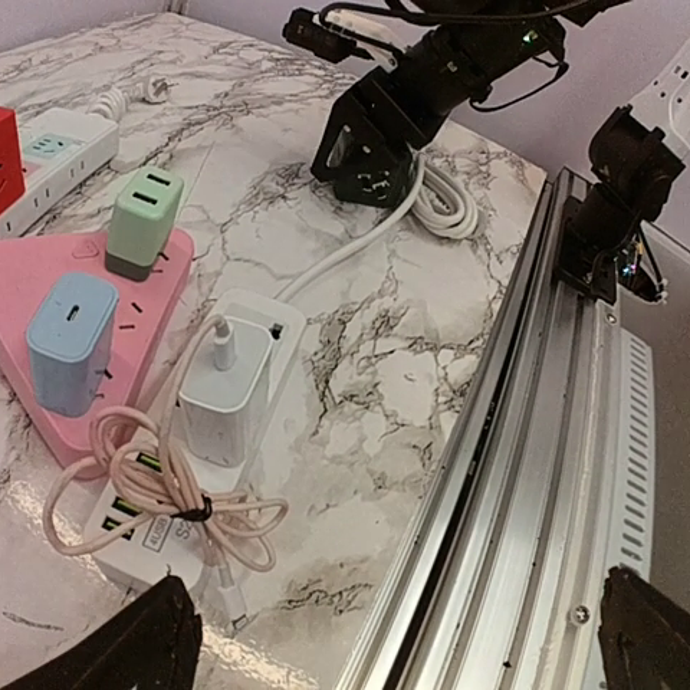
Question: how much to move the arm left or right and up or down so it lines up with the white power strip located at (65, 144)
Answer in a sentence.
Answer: Depth aside, aligning with the white power strip located at (65, 144) needs a move of 246mm to the left and 112mm up.

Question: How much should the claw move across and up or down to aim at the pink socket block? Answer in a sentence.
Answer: In the wrist camera view, aligning the jaws with the pink socket block takes a move of 189mm to the left and 45mm up.

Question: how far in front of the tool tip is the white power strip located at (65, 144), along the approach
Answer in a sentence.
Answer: The approach-axis offset between the TCP and the white power strip located at (65, 144) is 259mm.

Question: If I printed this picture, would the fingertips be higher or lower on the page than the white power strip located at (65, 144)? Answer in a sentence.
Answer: In the picture, the fingertips appear lower than the white power strip located at (65, 144).

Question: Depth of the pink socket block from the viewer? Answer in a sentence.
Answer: The camera is separated from the pink socket block by 187mm.

